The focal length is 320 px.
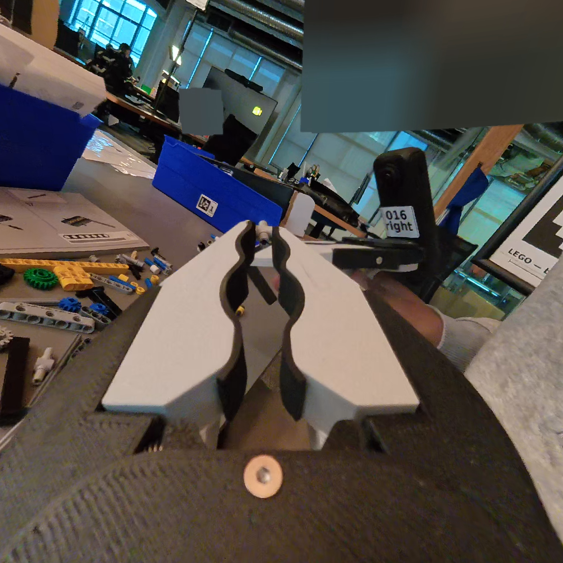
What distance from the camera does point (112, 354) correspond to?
74 millimetres

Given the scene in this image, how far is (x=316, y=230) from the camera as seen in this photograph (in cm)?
274.8

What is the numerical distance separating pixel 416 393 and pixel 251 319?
31.4cm

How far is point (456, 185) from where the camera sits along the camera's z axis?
2655 millimetres

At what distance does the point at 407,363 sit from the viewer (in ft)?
0.249

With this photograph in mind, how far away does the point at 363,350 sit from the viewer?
78 mm

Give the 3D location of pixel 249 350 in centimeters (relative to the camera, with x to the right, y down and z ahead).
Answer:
(-3.2, 6.5, 31.7)

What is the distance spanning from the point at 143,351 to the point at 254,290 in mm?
381

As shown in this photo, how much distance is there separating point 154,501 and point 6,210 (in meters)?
0.343

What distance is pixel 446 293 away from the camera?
14.591 feet

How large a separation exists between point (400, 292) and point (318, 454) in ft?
0.806

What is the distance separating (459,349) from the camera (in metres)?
0.292

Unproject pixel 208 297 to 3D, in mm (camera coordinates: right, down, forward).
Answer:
(-21, 4, 91)

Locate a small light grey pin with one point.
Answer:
(262, 231)

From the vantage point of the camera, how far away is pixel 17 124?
0.287 meters
